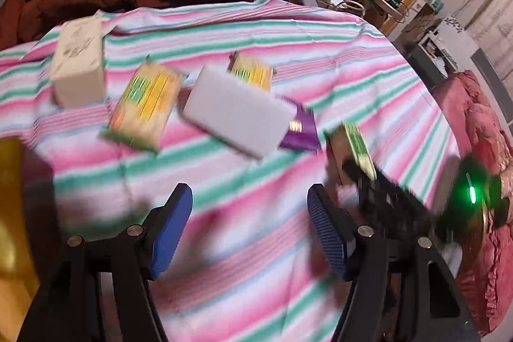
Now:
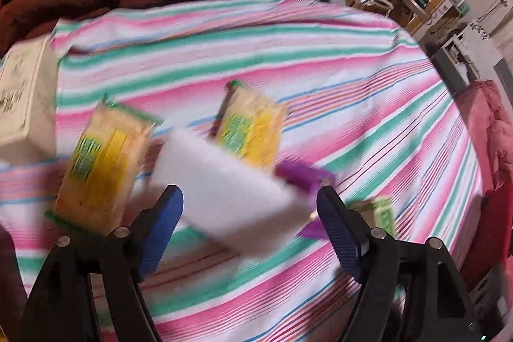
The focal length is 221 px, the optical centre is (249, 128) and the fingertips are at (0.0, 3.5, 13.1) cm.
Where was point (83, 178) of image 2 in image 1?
[136, 101]
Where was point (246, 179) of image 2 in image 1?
[257, 94]
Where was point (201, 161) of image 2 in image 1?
[224, 81]
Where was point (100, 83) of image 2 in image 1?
[138, 53]
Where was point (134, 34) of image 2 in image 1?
[160, 22]
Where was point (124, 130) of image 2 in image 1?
[165, 75]
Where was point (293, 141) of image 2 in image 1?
[279, 89]
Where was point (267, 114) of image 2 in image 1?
[261, 68]
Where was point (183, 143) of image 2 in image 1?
[213, 72]
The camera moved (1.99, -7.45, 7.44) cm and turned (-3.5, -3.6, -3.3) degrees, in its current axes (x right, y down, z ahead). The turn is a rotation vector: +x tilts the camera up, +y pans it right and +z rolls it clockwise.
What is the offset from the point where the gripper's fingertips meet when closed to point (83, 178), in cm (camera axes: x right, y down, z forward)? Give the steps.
In image 1: (136, 101)
Lens distortion: too large to triangulate
Depth ~ 11.4 cm
Right of the camera ~ -11.0 cm
Down from the camera ~ 3.3 cm
From the fingertips = (right, down, depth) - fingertips = (-11.0, 3.3, 11.4) - (0.0, 3.5, 13.1) = (-11.0, -0.2, -1.7) cm
If I closed now, would that point be between the fingertips? no
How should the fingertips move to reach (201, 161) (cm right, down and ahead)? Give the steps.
In image 1: (224, 81)
Lens distortion: small
Corrected for the turn = (224, 81) rotated by (3.5, 3.6, 3.3) degrees = (241, 66)
Shift in y = 66 - 161 = -95 px
Pixels from centre = 66 - 128 = -62 px
Depth = (focal length * move down - pixels from centre * move ahead) / shift = (221 * (-7.45) - (-62) * 7.44) / (-95) = (-1646.45 - (-461.28)) / (-95) = -1185.17 / (-95) = 12.5 cm
Right of the camera = (x - centre x) * depth / focal length = (201 - 249) * 12.5 / 221 = -2.7 cm
Down from the camera = (y - centre y) * depth / focal length = (161 - 128) * 12.5 / 221 = 1.9 cm
From the fingertips = (right, down, depth) - fingertips = (-2.7, 1.9, 12.5) - (0.0, 3.5, 13.1) = (-2.7, -1.6, -0.6) cm
If I closed now, would that point be between the fingertips? maybe
